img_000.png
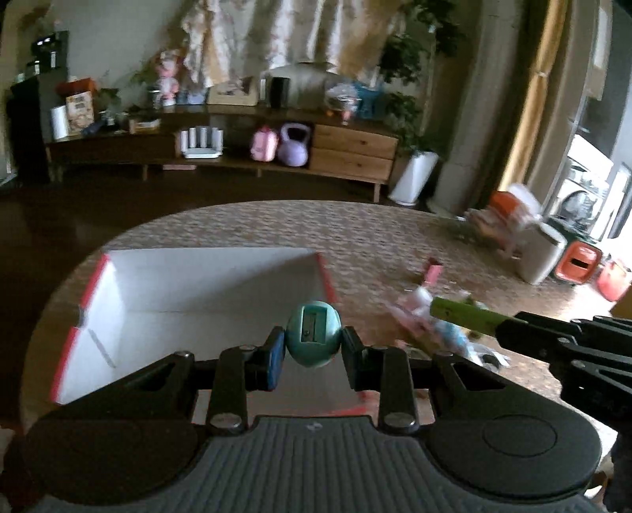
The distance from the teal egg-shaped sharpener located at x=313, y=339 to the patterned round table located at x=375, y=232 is 54 centimetres.
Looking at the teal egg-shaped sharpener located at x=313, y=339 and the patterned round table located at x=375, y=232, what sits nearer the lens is the teal egg-shaped sharpener.
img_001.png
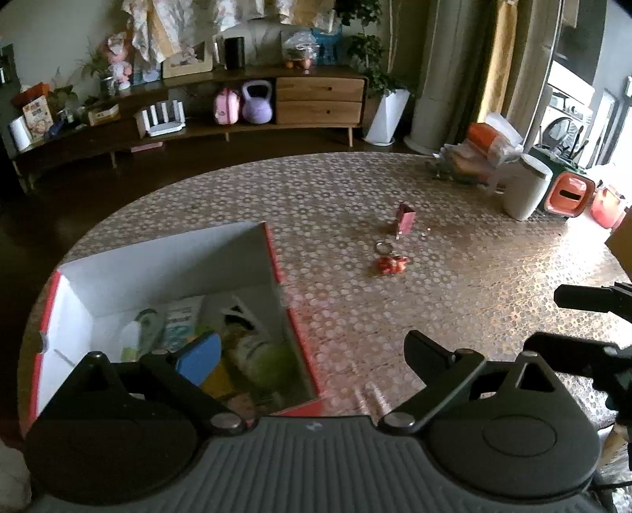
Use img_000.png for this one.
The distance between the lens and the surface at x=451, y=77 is 147 centimetres.
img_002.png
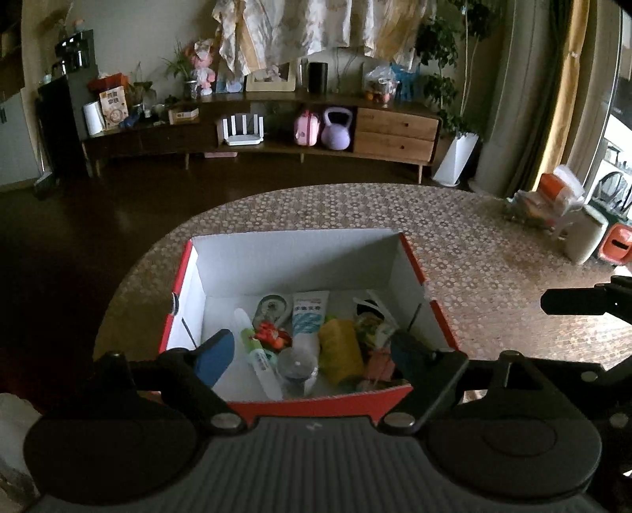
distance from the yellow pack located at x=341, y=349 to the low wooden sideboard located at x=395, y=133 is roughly 161 centimetres
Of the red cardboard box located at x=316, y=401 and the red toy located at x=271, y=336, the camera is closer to the red cardboard box.
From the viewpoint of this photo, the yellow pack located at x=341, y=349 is 32 centimetres away.
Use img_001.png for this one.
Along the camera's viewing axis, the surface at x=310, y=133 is 183 centimetres out.
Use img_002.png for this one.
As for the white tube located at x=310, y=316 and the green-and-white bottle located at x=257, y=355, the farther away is the white tube.
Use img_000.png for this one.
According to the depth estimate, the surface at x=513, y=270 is 62 centimetres from the camera.
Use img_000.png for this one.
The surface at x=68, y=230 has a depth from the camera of 124 centimetres.
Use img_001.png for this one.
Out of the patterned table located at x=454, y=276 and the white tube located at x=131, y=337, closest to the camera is the white tube.
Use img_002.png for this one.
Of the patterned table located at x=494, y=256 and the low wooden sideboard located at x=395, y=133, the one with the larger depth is the low wooden sideboard.
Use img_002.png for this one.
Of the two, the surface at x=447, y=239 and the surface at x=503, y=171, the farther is the surface at x=503, y=171.
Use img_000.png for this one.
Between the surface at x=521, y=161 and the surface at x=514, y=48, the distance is 73 centimetres.
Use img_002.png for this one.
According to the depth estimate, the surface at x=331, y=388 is 32 centimetres from the camera.
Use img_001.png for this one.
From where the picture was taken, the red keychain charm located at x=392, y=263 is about 43 centimetres away.
